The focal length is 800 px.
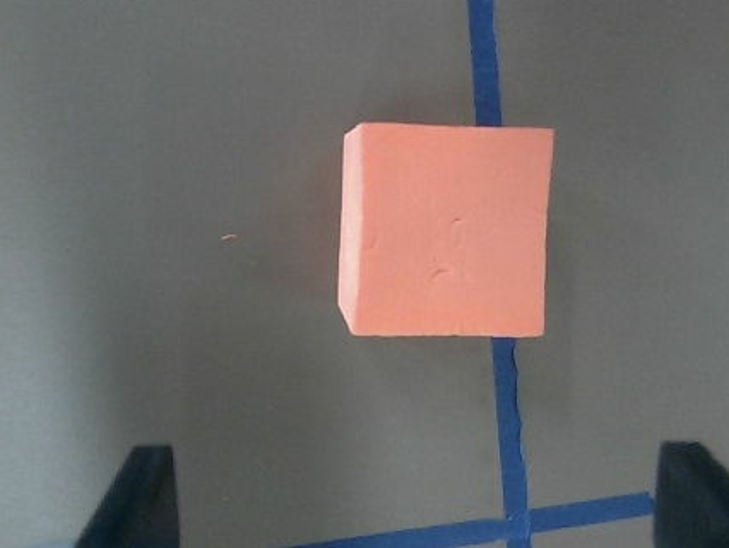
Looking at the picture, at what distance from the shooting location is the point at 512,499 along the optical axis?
0.312m

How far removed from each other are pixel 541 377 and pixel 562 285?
3.6 centimetres

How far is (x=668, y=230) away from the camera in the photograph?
30.6 centimetres

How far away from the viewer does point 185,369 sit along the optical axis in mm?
293

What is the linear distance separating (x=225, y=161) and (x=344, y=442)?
0.114 meters

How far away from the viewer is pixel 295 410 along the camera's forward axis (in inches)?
11.79

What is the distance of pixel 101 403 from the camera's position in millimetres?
291

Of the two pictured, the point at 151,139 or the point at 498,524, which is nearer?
the point at 151,139

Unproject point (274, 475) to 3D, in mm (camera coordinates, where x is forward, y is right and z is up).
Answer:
(302, -34, -76)

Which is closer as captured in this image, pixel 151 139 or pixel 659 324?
pixel 151 139

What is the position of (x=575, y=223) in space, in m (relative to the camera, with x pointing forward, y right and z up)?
(0.302, 0.079, 0.019)

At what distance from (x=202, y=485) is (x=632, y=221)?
0.623 feet

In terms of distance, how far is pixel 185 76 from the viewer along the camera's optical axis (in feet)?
0.921

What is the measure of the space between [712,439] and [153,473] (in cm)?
25.5

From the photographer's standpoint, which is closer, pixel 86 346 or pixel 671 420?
pixel 86 346

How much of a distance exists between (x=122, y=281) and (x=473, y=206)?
13.1 centimetres

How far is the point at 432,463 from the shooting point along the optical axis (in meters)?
0.307

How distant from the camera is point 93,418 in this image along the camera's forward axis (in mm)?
292

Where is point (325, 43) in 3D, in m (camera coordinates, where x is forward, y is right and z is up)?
(0.284, -0.014, 0.082)

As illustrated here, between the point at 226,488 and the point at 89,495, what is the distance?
50 millimetres

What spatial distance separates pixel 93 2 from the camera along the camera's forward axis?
0.275 m
